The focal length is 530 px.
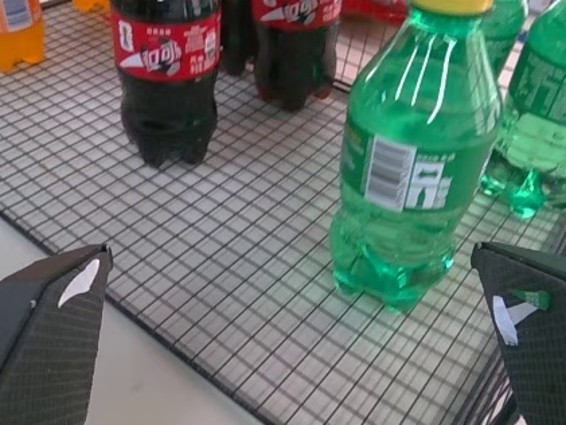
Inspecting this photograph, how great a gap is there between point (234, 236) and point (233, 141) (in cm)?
9.4

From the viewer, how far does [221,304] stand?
0.274 meters

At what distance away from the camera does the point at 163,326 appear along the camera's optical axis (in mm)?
260

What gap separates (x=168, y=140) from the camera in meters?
0.323

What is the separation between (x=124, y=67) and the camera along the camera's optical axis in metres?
0.297

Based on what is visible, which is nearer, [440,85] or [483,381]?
[440,85]

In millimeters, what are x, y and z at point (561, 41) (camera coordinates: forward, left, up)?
(276, -140, 86)

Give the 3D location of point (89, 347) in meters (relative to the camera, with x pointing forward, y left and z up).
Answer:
(0.087, 0.033, -0.023)

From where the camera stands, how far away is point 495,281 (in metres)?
0.099

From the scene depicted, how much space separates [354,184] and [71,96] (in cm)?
27.8

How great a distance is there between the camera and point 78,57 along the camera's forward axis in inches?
17.88

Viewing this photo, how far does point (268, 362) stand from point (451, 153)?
0.126m

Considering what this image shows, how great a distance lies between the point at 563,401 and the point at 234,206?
268 millimetres

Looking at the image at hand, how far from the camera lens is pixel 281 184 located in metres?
0.353

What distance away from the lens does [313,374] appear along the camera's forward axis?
250 millimetres

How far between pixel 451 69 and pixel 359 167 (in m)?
0.052

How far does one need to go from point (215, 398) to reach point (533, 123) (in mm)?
225

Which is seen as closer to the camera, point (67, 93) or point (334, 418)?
point (334, 418)

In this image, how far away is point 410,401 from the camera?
245 mm

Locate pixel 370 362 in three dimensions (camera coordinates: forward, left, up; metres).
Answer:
(0.259, -0.042, -0.073)

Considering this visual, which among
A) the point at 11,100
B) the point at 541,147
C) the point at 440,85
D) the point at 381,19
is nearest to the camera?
the point at 440,85

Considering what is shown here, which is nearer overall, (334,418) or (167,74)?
(334,418)

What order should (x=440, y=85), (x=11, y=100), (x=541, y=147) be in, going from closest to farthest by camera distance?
(x=440, y=85), (x=541, y=147), (x=11, y=100)
